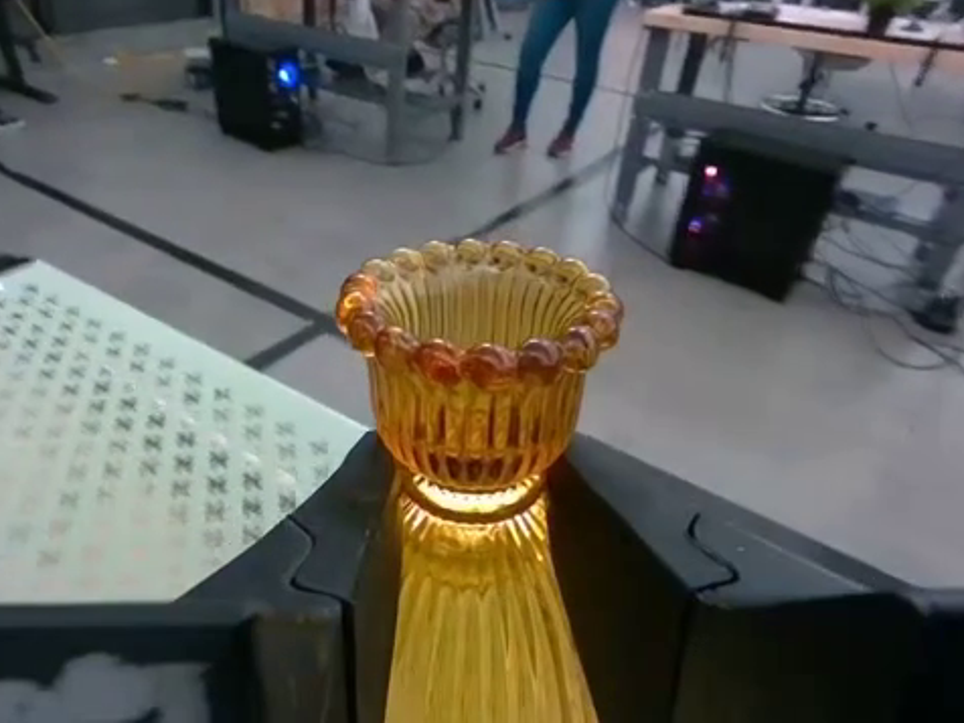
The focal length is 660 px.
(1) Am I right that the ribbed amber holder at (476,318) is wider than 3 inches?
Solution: no
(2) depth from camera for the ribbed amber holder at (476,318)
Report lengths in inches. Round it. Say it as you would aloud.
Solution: four inches
